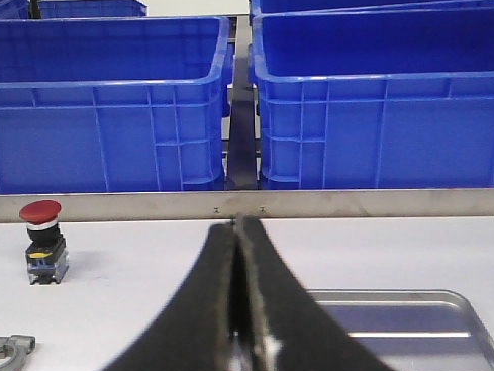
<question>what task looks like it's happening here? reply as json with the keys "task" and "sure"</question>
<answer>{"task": "unclear, maybe picking or sorting items at a workstation with bins", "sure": false}</answer>
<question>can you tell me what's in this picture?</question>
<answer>it's a view over a pale work surface with blue plastic bins at the back, a grey recessed area at the front right, a small dark thing with a red top on the left, and a blurry dark gripper part in the middle.</answer>
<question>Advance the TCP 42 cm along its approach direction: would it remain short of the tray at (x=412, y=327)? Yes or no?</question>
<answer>No.</answer>
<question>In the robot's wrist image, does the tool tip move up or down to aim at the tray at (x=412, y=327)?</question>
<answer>Shift down.</answer>
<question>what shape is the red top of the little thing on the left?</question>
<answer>it's round, like a flattened disc.</answer>
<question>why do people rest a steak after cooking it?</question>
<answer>resting helps the meat hold on to its juices when you cut it.</answer>
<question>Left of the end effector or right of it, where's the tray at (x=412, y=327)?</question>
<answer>Right!</answer>
